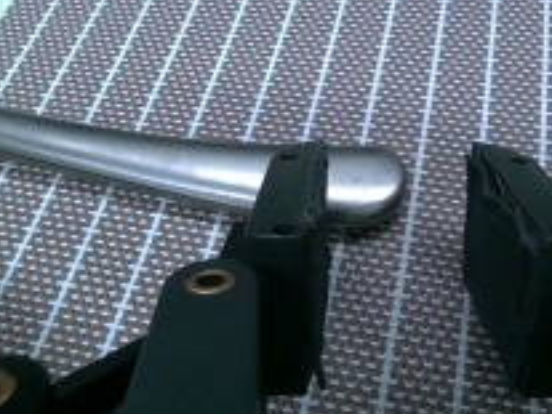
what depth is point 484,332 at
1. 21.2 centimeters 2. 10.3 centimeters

2.

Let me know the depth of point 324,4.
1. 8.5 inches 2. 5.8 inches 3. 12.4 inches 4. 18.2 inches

2.

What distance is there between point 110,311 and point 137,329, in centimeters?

0.7 centimeters

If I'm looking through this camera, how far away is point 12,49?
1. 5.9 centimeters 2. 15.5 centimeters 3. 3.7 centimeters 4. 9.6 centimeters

2.

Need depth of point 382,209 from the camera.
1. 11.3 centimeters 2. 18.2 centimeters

1.

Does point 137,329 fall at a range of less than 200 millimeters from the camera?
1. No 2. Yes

2.

